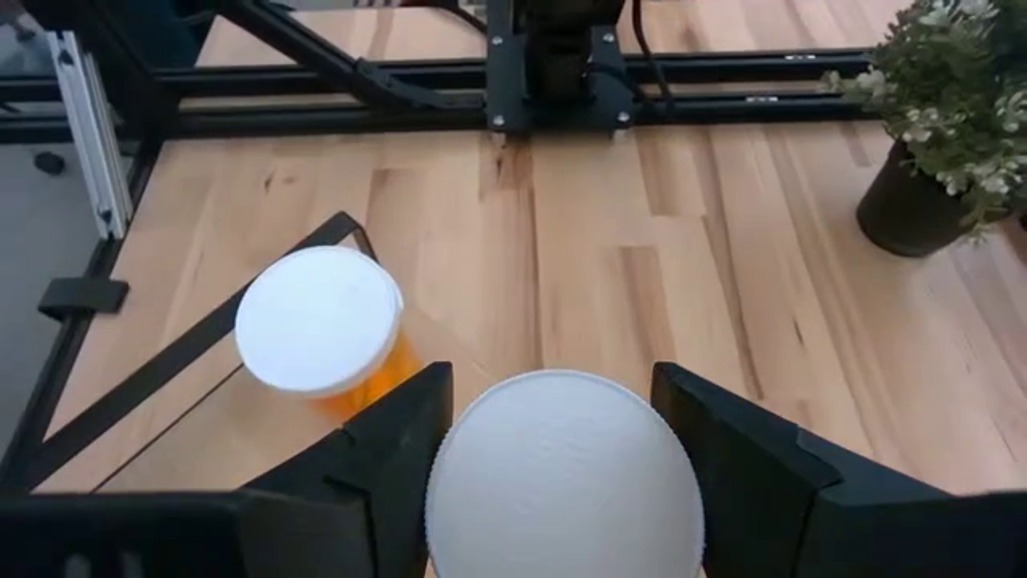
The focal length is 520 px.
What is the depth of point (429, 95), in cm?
45.4
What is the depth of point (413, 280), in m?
0.40
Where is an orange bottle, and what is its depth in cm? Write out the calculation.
Location: (323, 326)
Edge pixels: (260, 378), (395, 282)
Size in the image = √((395 - 260)² + (378 - 282)²) = 166 px
Physical size ≈ 4.3 cm
Distance = focal length · physical size / size in the image = 520 · 4.3 / 166 = 13.5 cm
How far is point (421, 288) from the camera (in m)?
0.39
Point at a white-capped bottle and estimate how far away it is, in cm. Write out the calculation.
Location: (562, 476)
Edge pixels: (432, 473), (694, 473)
Size in the image = 694 - 432 = 262 px
Physical size ≈ 4.1 cm
Distance = focal length · physical size / size in the image = 520 · 4.1 / 262 = 8.1 cm
